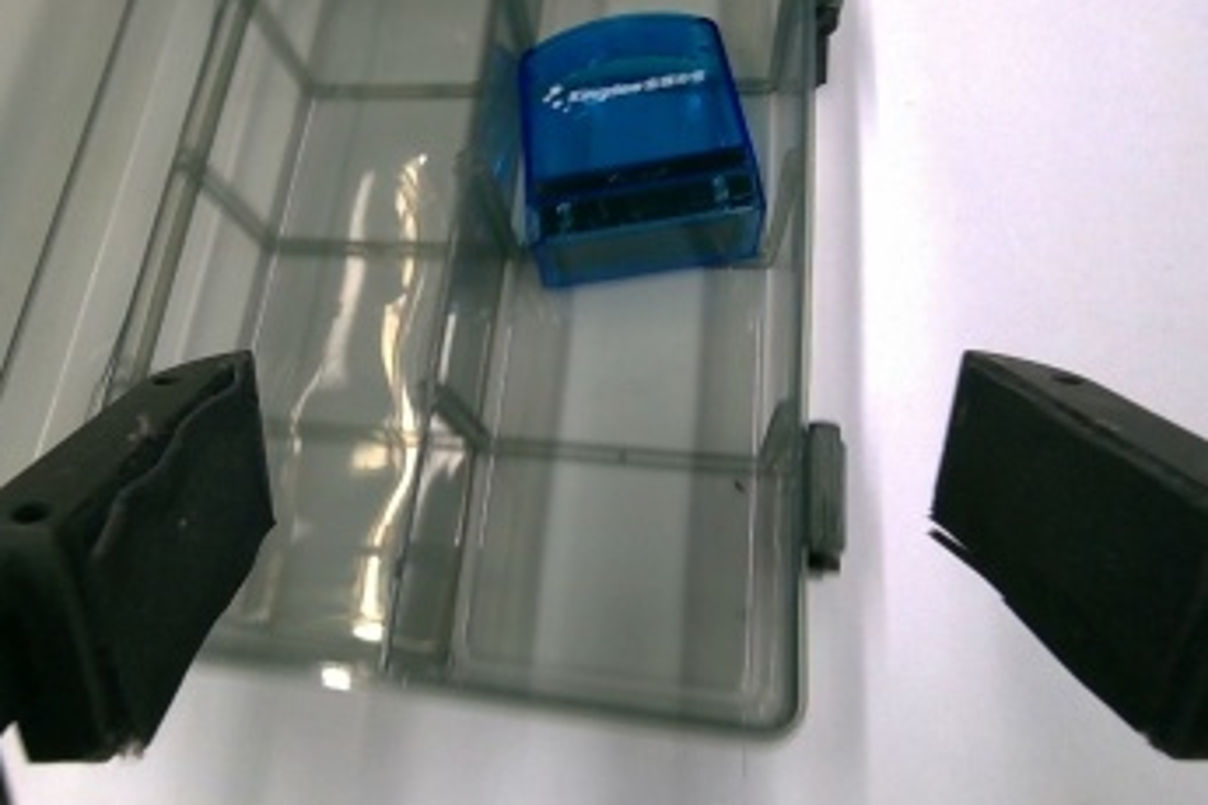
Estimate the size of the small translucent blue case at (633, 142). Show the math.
Physical span ≈ 6.1 cm
Edge pixels: (616, 15), (652, 271)
Apparent span = sqrt((652 - 616)^2 + (271 - 15)^2) = 259 px
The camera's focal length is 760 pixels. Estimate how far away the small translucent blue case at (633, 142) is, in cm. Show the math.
Depth = focal length * physical span / apparent span = 760 * 6.1 / 259 = 17.9 cm
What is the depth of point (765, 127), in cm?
18.7
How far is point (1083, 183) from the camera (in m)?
0.171
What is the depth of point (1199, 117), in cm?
17.2
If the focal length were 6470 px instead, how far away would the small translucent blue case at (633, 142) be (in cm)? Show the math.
Depth = focal length * physical span / apparent span = 6470 * 6.1 / 259 = 152.4 cm
